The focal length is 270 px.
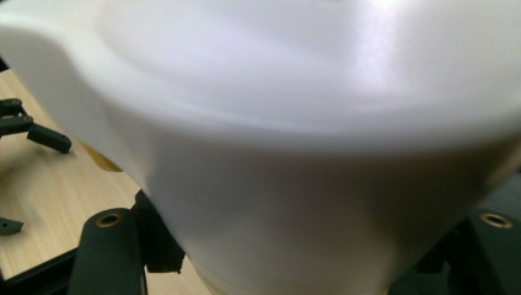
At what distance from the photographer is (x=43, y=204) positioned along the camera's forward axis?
245 millimetres

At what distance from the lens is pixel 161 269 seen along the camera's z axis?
3.04 inches

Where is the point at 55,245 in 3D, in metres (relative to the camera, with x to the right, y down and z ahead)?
(-0.170, 0.082, 0.221)

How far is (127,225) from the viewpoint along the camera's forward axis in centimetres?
6.7

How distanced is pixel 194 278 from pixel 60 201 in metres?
0.152

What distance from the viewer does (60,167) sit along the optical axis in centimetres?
27.1

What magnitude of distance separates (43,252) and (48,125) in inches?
6.39

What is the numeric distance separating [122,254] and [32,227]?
0.245 metres

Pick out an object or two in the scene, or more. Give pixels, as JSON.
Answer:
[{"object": "white lid", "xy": [295, 123]}]

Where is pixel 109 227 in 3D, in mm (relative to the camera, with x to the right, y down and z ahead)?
(-37, 20, 66)

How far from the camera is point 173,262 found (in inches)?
3.06

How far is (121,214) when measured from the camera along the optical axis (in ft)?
0.229

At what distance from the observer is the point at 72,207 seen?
243 mm

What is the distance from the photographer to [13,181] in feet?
0.861
